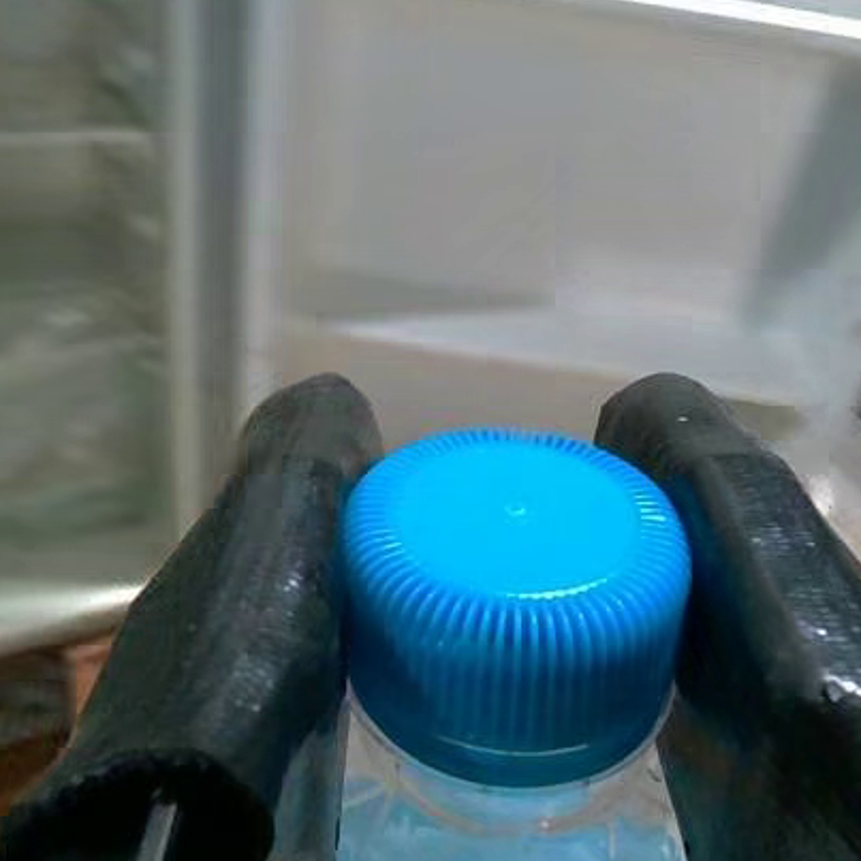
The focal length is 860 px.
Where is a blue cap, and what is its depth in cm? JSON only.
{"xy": [515, 562], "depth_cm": 6.8}
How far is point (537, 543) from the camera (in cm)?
7.0
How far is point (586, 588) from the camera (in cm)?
6.6
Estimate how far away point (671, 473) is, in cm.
8.0
